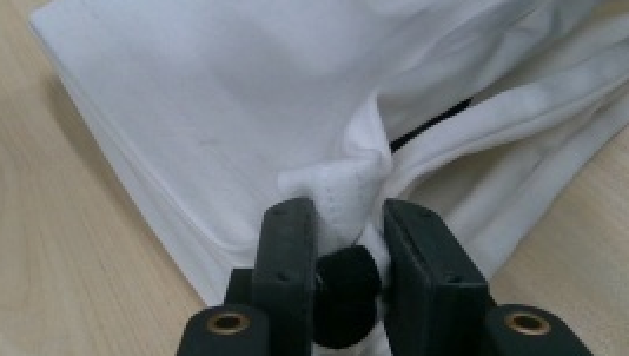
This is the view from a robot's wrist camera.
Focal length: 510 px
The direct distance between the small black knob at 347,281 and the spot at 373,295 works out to 0.5 cm.
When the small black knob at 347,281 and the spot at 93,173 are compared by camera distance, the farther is the spot at 93,173.
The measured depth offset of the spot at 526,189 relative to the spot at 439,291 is 7.2 cm.
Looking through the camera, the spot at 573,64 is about 16.6 cm away.
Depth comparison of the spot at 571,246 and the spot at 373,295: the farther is the spot at 571,246.
